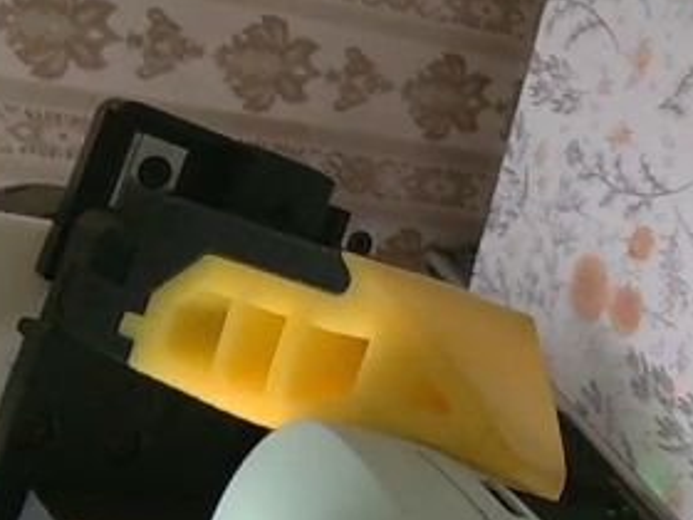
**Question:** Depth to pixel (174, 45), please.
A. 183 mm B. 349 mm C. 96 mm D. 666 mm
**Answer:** D

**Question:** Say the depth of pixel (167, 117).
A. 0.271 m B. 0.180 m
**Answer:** B

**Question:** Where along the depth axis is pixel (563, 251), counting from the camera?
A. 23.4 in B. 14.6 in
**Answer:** A

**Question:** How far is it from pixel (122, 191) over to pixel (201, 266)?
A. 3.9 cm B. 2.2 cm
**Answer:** A

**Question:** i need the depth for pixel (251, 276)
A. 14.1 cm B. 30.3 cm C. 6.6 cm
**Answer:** A

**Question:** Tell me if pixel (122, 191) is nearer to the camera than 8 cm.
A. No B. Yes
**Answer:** A

